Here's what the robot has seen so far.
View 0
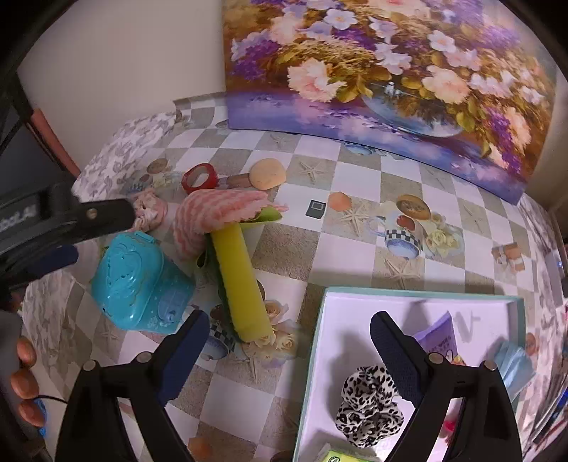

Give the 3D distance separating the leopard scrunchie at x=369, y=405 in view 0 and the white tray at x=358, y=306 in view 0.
10.0 cm
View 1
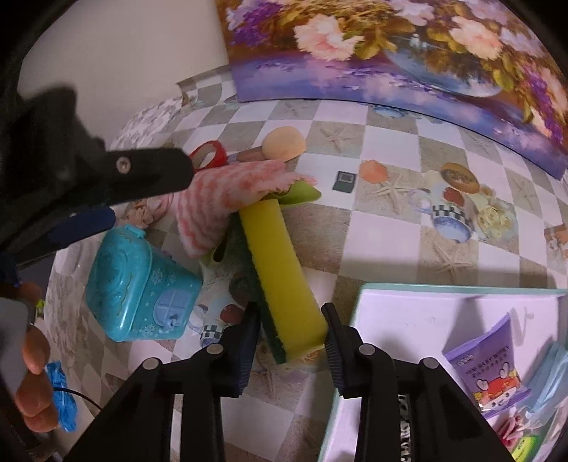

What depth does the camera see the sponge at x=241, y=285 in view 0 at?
15.5 cm
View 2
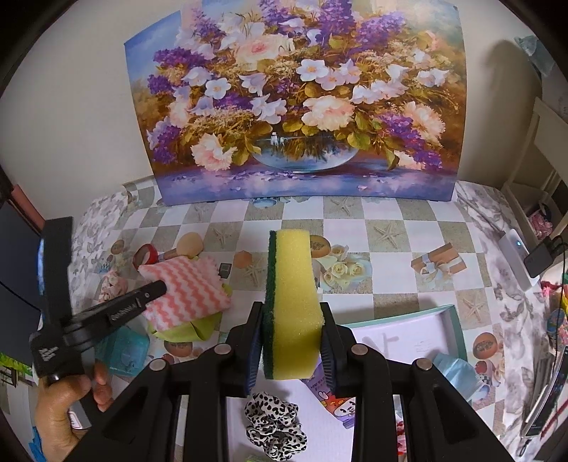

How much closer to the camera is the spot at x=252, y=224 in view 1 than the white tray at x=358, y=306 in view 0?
8.1 cm
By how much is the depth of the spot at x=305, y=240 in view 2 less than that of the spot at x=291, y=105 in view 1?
11.9 cm
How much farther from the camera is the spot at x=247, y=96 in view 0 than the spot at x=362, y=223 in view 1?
11.3 cm
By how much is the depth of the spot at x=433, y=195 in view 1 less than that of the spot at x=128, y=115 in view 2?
17.4 cm
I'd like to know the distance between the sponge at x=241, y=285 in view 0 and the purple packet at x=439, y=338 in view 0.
18.6 cm
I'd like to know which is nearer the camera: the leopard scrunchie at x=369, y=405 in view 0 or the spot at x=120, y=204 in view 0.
The spot at x=120, y=204 in view 0
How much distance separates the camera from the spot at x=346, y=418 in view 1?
13.0 cm
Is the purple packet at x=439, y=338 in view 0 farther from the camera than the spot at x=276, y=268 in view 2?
Yes
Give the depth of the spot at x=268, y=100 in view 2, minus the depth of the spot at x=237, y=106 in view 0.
-4.4 cm
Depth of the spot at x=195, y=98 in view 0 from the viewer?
35.4 cm
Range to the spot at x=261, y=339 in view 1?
17.1 cm
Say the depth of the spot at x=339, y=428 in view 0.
14.5 cm
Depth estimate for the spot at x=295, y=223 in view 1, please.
19.9 cm
